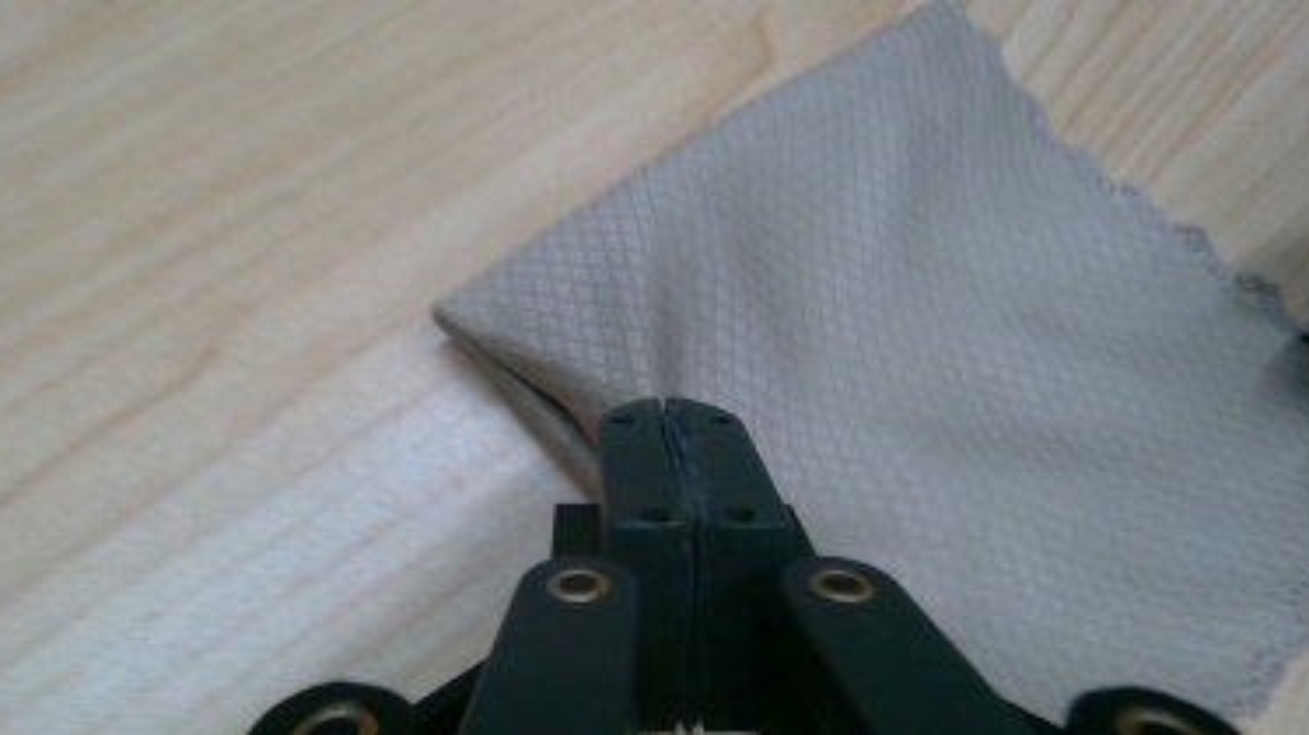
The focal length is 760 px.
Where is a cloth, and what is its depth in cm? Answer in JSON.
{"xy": [1027, 397], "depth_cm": 11.2}
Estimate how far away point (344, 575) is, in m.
0.112
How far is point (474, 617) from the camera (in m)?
0.111
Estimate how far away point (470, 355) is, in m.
0.124
